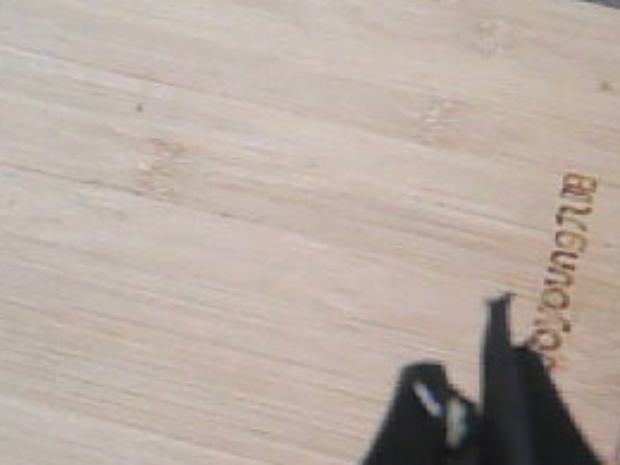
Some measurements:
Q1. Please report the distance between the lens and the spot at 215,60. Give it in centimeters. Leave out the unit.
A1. 37.7

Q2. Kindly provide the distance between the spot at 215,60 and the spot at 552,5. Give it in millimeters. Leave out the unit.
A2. 118

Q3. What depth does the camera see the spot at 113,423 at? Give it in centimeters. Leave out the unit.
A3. 29.4

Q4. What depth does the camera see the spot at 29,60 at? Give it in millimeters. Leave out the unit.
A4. 376

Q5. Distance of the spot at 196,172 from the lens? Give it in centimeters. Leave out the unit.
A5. 34.6

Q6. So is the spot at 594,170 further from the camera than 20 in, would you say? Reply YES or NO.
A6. NO

